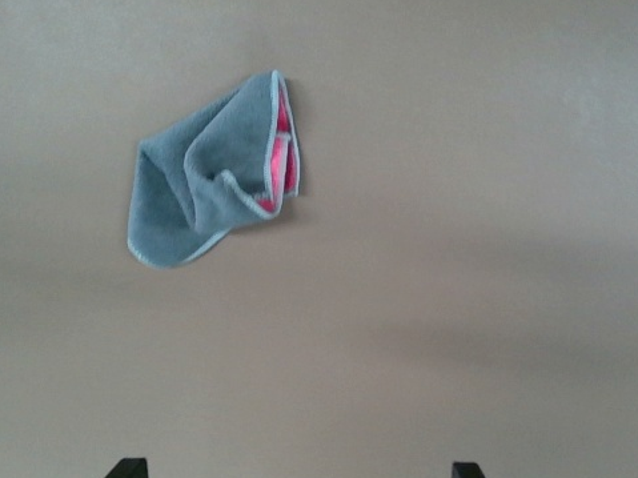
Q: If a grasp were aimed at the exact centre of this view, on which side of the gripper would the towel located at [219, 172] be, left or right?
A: left
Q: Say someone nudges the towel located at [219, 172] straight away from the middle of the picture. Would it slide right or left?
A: left
